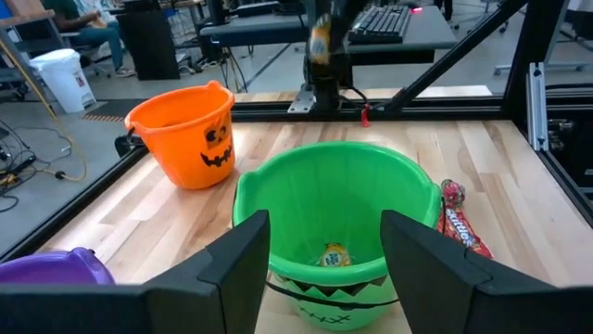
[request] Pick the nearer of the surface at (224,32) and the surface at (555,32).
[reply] the surface at (555,32)
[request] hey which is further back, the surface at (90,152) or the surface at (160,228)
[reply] the surface at (90,152)
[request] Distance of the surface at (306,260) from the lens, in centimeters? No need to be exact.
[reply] 34 centimeters
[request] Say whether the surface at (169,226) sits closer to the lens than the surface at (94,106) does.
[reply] yes
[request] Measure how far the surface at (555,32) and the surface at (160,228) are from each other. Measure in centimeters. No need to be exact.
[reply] 68 centimeters
